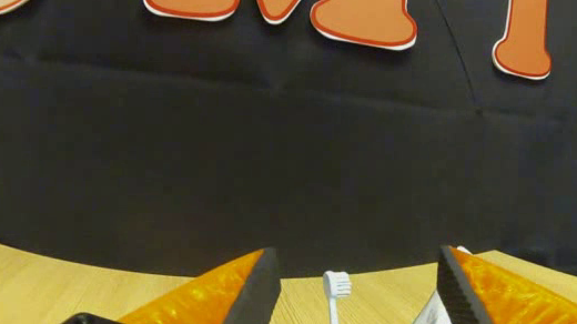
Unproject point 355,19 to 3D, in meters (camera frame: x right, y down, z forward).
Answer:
(0.088, -0.222, 0.444)

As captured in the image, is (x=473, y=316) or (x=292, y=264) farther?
(x=292, y=264)

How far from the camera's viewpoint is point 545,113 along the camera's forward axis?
0.557 meters

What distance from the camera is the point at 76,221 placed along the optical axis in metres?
0.442

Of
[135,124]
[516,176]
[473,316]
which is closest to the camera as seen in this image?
[473,316]

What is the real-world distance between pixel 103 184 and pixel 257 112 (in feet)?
0.798

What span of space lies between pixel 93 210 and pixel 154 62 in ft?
0.801

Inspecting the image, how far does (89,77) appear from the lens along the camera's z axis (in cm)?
40.1

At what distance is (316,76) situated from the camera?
1.517 feet

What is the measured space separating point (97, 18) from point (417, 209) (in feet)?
1.872

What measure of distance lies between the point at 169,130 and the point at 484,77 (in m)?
0.499

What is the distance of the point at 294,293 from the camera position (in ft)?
1.621

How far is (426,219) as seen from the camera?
55.6 cm

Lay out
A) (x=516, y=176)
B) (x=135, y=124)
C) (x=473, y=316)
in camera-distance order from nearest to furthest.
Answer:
(x=473, y=316), (x=135, y=124), (x=516, y=176)

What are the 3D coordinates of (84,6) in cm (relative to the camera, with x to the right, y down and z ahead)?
(-28.3, -21.0, 37.2)

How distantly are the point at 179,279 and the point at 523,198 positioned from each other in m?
0.643

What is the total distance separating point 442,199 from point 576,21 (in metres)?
0.546

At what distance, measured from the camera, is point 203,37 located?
0.418 m

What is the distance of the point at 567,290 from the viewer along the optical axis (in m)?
0.414

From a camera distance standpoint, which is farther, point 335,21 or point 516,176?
point 516,176

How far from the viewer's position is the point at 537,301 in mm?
84

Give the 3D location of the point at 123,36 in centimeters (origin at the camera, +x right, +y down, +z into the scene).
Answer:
(-22.0, -16.8, 39.6)
